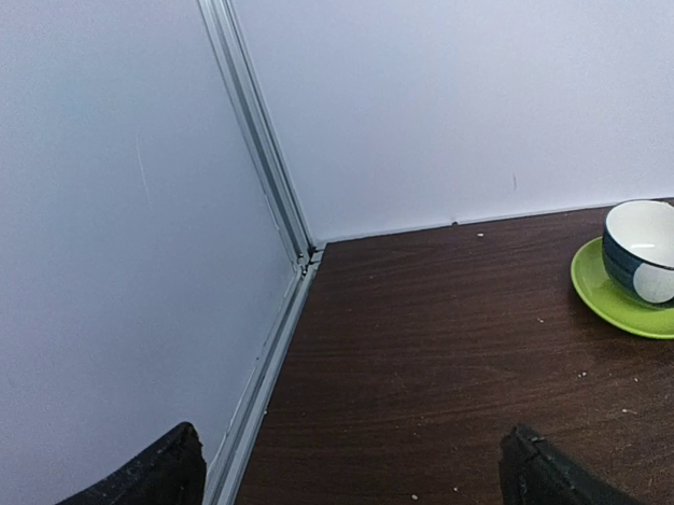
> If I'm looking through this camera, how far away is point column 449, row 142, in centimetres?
It's roughly 42.5 cm from the lens.
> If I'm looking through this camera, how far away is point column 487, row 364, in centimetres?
It's roughly 25.9 cm from the lens.
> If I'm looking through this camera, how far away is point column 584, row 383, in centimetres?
It's roughly 21.1 cm from the lens.
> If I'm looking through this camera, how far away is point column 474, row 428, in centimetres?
It's roughly 21.6 cm from the lens.
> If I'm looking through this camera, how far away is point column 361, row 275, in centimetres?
It's roughly 41.7 cm from the lens.
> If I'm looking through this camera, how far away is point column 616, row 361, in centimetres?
It's roughly 21.4 cm from the lens.
